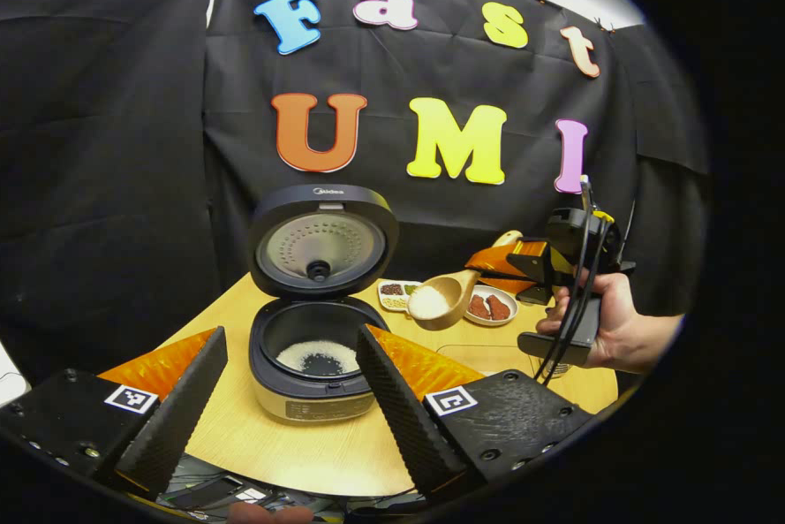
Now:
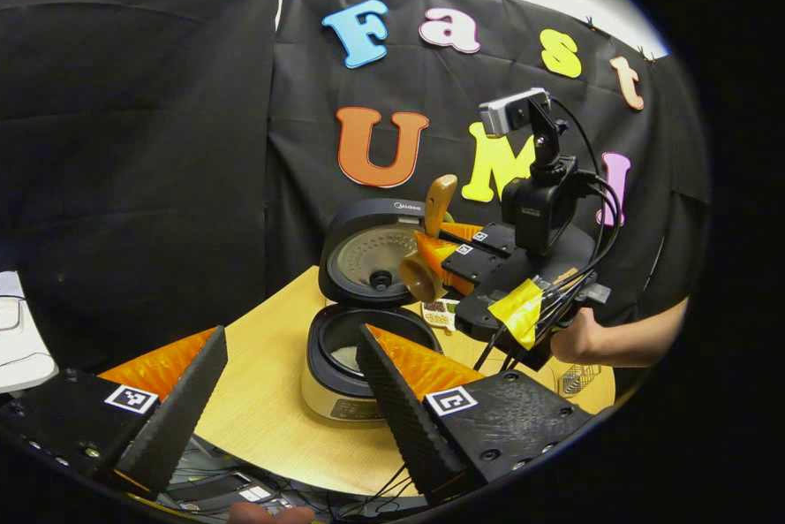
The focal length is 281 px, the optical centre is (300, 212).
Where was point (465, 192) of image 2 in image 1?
[411, 169]
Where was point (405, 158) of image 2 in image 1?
[345, 140]
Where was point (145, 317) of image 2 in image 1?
[106, 329]
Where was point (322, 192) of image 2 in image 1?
[264, 183]
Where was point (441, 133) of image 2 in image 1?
[381, 112]
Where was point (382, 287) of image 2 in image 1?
[321, 278]
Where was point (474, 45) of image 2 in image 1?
[411, 22]
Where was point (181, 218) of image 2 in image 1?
[124, 224]
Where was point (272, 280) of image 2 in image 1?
[225, 279]
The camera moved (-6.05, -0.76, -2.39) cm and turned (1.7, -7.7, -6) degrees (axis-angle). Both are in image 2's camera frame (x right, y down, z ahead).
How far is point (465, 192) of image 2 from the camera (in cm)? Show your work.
Match in image 1: (411, 169)
Lens distortion: too large to triangulate
Depth ~ 75.5 cm
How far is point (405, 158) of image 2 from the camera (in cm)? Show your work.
Match in image 1: (345, 140)
Lens distortion: too large to triangulate
Depth ~ 81.7 cm
